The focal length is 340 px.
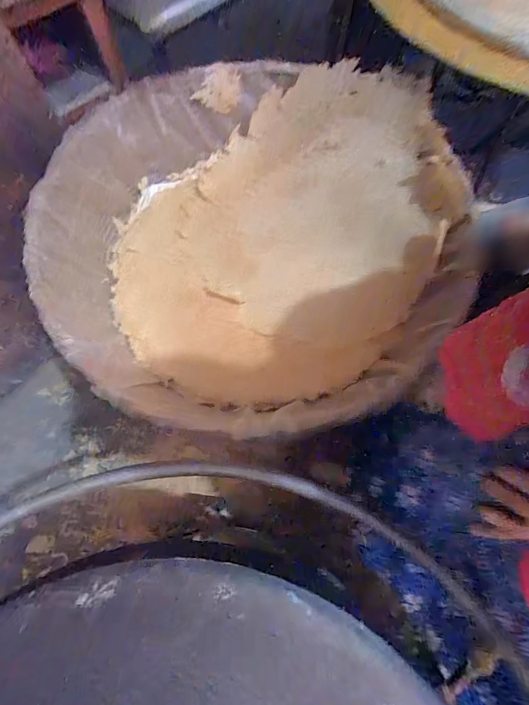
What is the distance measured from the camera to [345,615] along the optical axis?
32.0 centimetres

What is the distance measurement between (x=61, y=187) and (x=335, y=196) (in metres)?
0.551

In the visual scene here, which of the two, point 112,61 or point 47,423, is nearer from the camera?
point 112,61

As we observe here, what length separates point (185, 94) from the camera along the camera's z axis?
0.725 m

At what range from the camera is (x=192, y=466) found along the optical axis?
39.3 cm

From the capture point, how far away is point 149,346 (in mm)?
657

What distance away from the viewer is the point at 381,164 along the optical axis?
716 mm

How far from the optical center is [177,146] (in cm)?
78.1

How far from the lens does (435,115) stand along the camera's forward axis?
668mm

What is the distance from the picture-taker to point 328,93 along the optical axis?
71.5 cm

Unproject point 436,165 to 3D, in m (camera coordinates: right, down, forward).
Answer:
(0.339, -0.368, 0.662)

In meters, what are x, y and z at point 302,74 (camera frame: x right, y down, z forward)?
(0.079, -0.575, 0.696)

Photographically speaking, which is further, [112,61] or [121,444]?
[121,444]

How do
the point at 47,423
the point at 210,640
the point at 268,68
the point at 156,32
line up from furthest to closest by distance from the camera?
the point at 47,423
the point at 268,68
the point at 156,32
the point at 210,640

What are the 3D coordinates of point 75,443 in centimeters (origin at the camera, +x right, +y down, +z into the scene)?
(-49.5, 23.7, 88.0)

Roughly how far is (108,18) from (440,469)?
912mm

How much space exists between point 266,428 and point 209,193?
0.605m

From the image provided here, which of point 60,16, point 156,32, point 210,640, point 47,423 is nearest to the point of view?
point 210,640

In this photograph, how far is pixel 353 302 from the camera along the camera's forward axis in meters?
0.695

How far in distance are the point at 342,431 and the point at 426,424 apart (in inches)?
4.16

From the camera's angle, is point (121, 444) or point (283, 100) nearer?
point (283, 100)

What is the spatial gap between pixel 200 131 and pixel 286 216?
0.287 meters

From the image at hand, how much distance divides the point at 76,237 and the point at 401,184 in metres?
0.657
